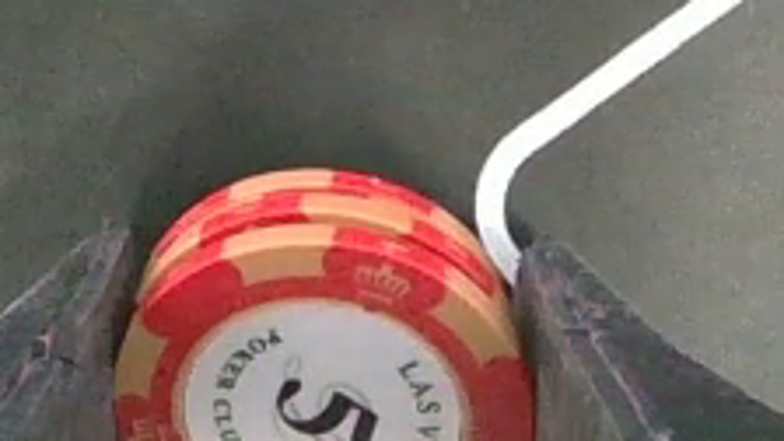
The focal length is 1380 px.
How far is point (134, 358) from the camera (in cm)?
13.0
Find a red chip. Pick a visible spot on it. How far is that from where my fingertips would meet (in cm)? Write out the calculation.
Where the fingertips would meet: pixel (327, 270), depth ~ 14.9 cm
Red chip: pixel (327, 372), depth ~ 12.9 cm
Forward = object depth - fingertip depth = 12.9 - 14.9 = -2.0 cm
Right of the fingertips ~ 0.0 cm
Down from the fingertips ~ 0.7 cm
Total distance = sqrt(forward**2 + right**2 + down**2) = sqrt((-2.0)**2 + 0.0**2 + 0.7**2) = 2.1 cm
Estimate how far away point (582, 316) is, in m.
0.121
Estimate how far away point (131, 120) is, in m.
0.156
